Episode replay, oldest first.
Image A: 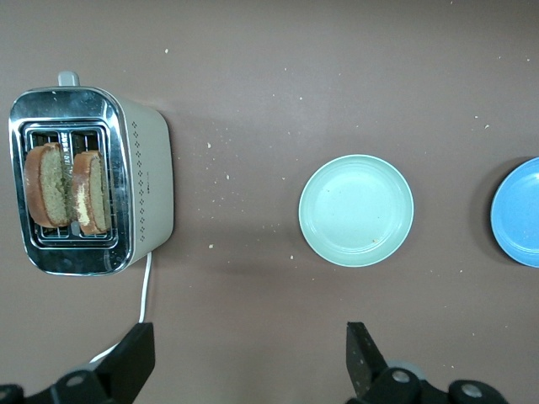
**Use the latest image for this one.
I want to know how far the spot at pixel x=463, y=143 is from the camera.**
around 56.4 cm

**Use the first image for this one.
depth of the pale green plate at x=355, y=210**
around 58.2 cm

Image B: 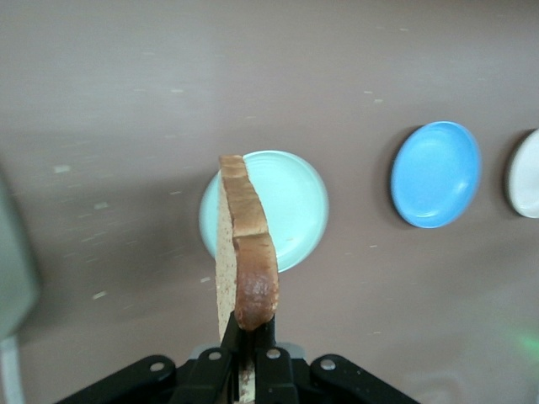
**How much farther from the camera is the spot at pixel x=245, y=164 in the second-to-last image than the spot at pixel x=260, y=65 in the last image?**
10.6 cm

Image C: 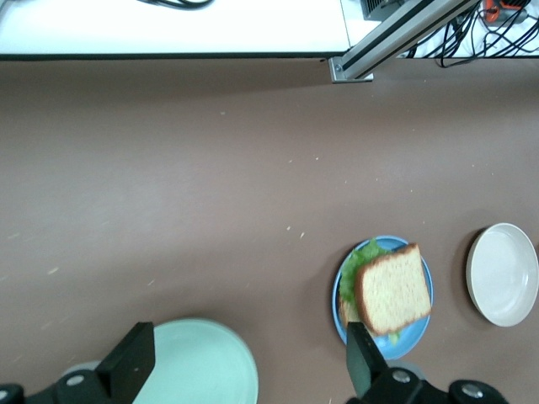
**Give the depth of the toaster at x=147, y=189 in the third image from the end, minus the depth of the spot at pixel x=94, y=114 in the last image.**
6.4 cm

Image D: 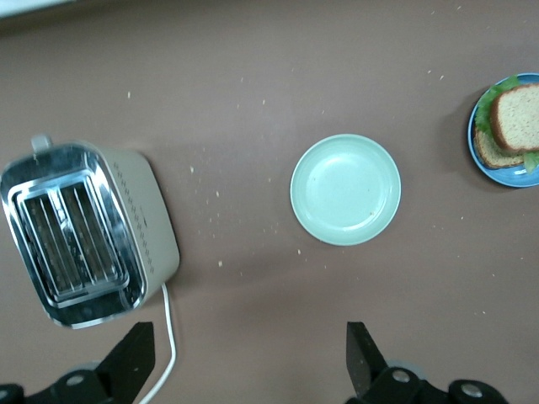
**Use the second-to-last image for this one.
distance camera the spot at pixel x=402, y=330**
around 54.4 cm

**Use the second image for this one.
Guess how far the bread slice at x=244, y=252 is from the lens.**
around 14.1 cm

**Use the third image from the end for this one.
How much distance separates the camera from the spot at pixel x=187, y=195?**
around 48.7 cm

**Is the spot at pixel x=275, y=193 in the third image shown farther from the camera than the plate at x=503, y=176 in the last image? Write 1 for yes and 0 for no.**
0

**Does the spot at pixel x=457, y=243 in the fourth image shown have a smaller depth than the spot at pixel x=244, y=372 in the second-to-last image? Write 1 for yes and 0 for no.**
0

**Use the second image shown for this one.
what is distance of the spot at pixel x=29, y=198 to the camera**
around 42.3 cm

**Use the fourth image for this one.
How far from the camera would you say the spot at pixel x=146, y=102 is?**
around 59.5 cm

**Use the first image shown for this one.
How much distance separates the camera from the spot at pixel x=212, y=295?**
around 62.2 cm

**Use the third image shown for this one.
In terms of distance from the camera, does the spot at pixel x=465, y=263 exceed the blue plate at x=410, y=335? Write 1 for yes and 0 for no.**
1

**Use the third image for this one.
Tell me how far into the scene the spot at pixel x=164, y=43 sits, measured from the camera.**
around 44.2 cm

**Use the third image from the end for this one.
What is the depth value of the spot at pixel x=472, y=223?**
around 67.3 cm

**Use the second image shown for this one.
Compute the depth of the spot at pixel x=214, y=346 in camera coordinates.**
around 12.1 cm

